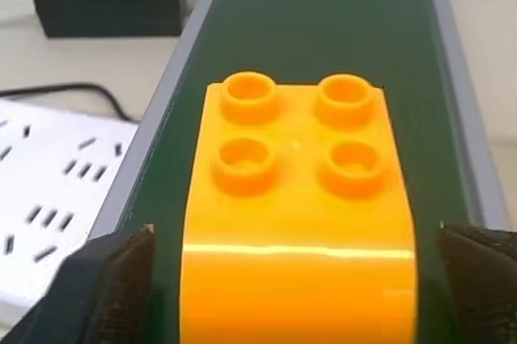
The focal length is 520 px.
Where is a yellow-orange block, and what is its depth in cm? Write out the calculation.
Pixel: (298, 280)
Opposite edges: (184, 250), (415, 257)
Size in pixels = √((415 − 184)² + (257 − 250)²) = 231 px
Actual size ≈ 3.2 cm
Depth = focal length × actual size / size in pixels = 520 × 3.2 / 231 = 7.2 cm
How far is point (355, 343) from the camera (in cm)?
7.2
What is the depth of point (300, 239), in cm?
7.5
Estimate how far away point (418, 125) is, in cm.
14.6
